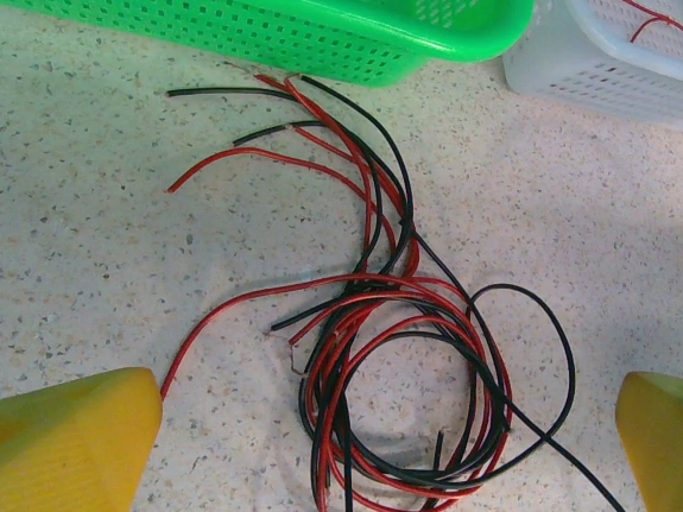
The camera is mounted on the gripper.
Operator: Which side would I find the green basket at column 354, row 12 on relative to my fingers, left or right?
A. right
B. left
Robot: B
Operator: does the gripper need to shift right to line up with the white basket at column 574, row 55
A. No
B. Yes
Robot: B
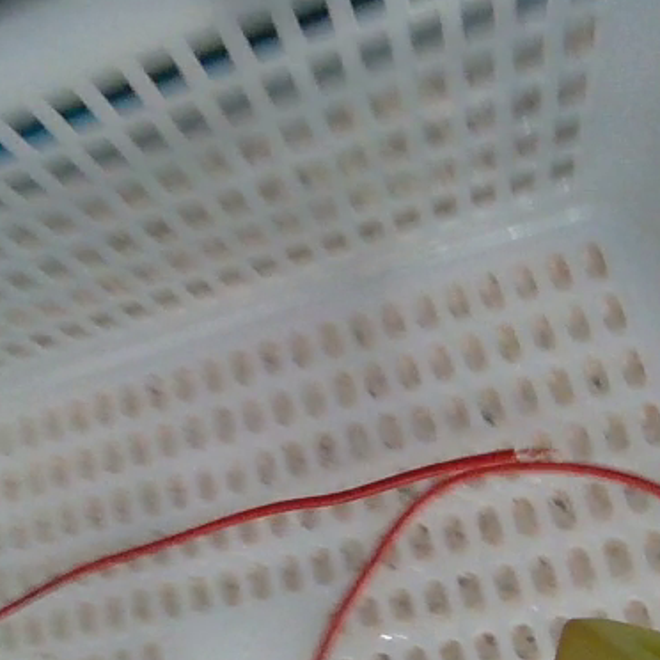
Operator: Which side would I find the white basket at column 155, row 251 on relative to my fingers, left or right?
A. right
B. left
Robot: B
